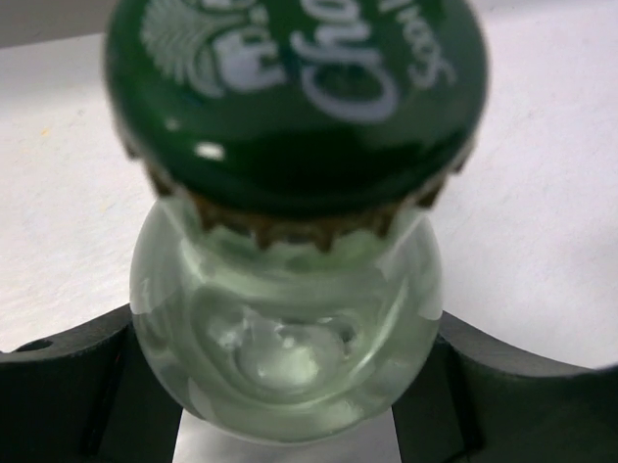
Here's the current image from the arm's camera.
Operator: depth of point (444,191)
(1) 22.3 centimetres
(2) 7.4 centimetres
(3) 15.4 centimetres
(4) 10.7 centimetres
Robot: (1)
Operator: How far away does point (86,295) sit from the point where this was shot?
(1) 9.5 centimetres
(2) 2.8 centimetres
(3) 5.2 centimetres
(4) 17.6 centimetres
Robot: (4)
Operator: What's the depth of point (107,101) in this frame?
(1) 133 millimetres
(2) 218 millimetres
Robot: (2)
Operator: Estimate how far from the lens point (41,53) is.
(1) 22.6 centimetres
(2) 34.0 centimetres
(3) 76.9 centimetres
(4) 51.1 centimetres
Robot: (1)
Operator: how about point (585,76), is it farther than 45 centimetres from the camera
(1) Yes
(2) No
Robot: (2)
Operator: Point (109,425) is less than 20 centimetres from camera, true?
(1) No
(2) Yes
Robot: (2)
